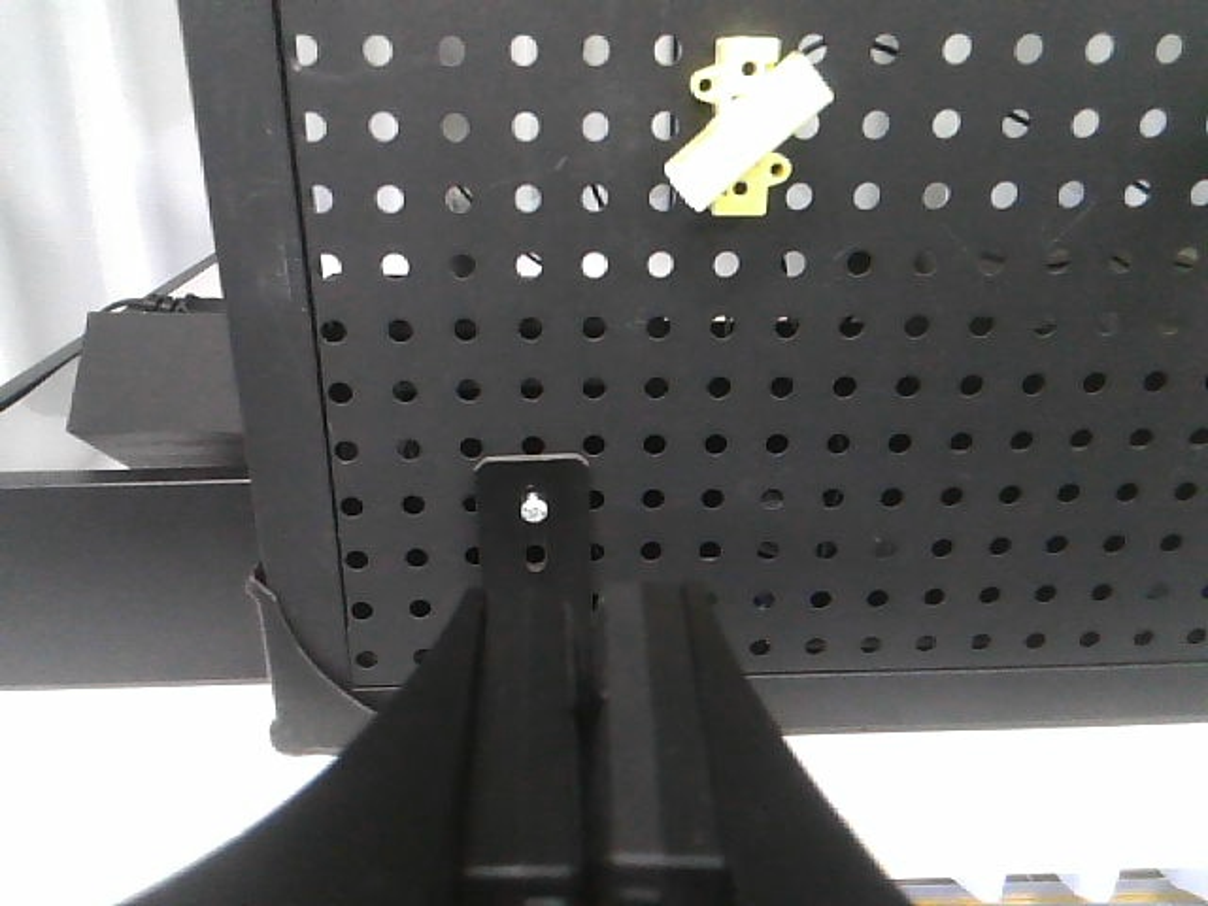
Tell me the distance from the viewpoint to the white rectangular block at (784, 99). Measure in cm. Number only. 19.3
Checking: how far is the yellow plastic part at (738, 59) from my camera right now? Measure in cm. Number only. 19.9
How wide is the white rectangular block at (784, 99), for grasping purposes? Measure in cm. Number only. 1.3
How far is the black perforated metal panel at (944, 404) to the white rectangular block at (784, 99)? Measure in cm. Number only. 9.3
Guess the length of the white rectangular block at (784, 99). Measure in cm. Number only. 3.6
